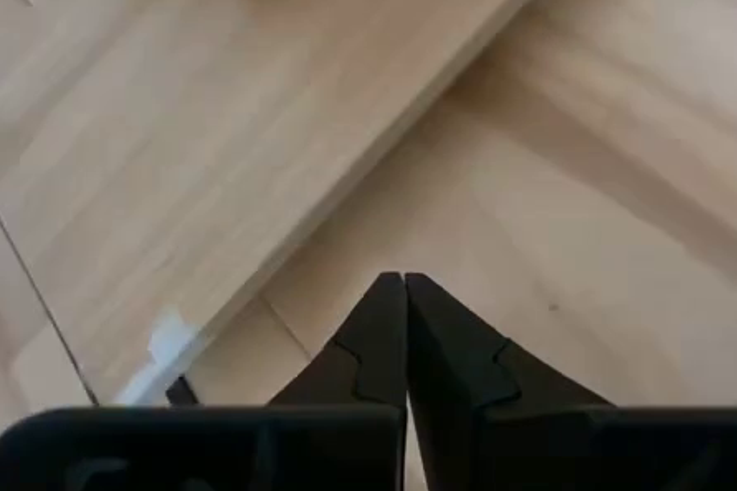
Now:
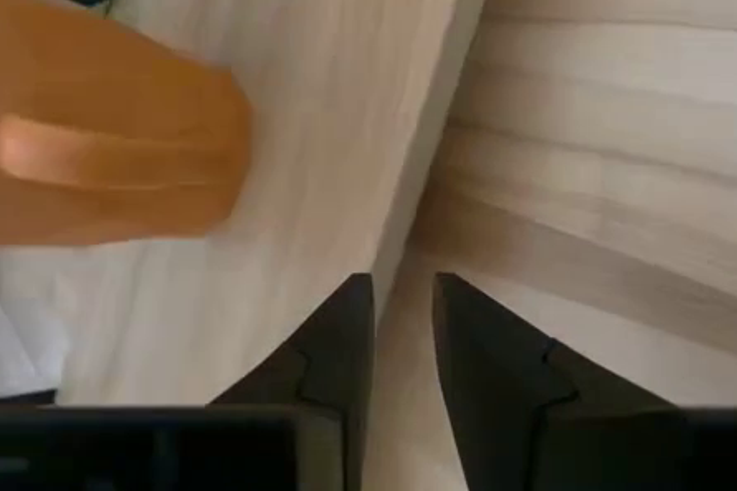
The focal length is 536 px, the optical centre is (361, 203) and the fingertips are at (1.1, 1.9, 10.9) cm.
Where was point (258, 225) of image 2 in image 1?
[305, 22]
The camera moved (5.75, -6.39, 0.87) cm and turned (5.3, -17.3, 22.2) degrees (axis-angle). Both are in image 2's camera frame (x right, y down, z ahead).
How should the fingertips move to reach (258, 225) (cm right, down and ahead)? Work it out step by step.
In image 1: (305, 22)
Lens distortion: small
Corrected for the turn = (305, 22) rotated by (-5.3, 17.3, -22.2) degrees = (410, 78)
Disparity in x = 410 - 258 = 152 px
Pixels from centre = 410 - 361 = 49 px
Depth = (focal length · move right - pixels from centre · move ahead) / disparity = (536 · 5.75 - 49 · 0.87) / 152 = (3082 - 42.63) / 152 = 3039.37 / 152 = 20.0 cm
Right of the camera = (x - centre x) · depth / focal length = (258 - 361) · 20.0 / 536 = -3.8 cm
Down from the camera = (y - centre y) · depth / focal length = (225 - 203) · 20.0 / 536 = 0.8 cm
From the fingertips = (right, down, depth) - fingertips = (-3.8, 0.8, 20.0) - (1.1, 1.9, 10.9) = (-4.9, -1.1, 9.1) cm
Between the fingers? no
